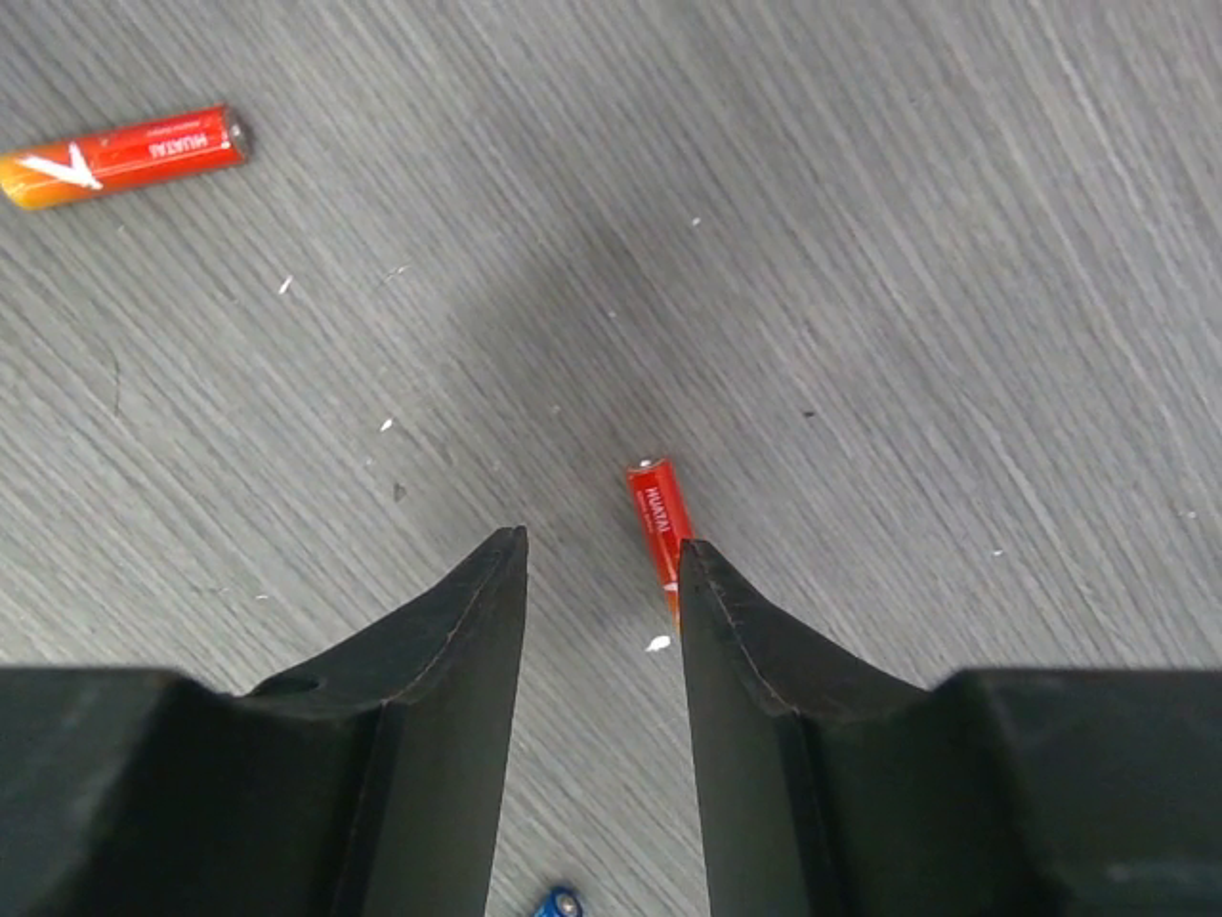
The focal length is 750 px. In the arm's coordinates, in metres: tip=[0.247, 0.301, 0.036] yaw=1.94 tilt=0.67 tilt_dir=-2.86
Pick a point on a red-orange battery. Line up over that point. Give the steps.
Red-orange battery: pixel (655, 491)
Spot straight below the gripper: (595, 519)
Error right in the image ≈ 0.013 m
Error up in the image ≈ 0.009 m
Image right, in the arm's axes = (cos(yaw), sin(yaw)) = (cos(1.94), sin(1.94)) = (-0.361, 0.933)
Image up, in the arm's axes = (-sin(yaw), cos(yaw)) = (-0.933, -0.361)
Move = error right × image right + error up × image up = 0.013 × (-0.361, 0.933) + 0.009 × (-0.933, -0.361) = (-0.013, 0.009) m
Target = tip + move = (0.247, 0.301) + (-0.013, 0.009) = (0.234, 0.310) m
Distance to move = √((-0.013)² + 0.009²) = 0.016 m
Already lined up (within 0.02 m)? 0.016 < 0.02, so yes
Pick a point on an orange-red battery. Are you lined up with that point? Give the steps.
Orange-red battery: pixel (197, 142)
Spot straight below the gripper: (595, 519)
Error right in the image ≈ -0.073 m
Error up in the image ≈ 0.077 m
Image right, in the arm's axes = (cos(yaw), sin(yaw)) = (cos(1.94), sin(1.94)) = (-0.361, 0.933)
Image up, in the arm's axes = (-sin(yaw), cos(yaw)) = (-0.933, -0.361)
Move = error right × image right + error up × image up = -0.073 × (-0.361, 0.933) + 0.077 × (-0.933, -0.361) = (-0.045, -0.096) m
Target = tip + move = (0.247, 0.301) + (-0.045, -0.096) = (0.202, 0.205) m
Distance to move = √((-0.045)² + (-0.096)²) = 0.106 m
Lined up (within 0.02 m)? 0.106 ≥ 0.02, so no
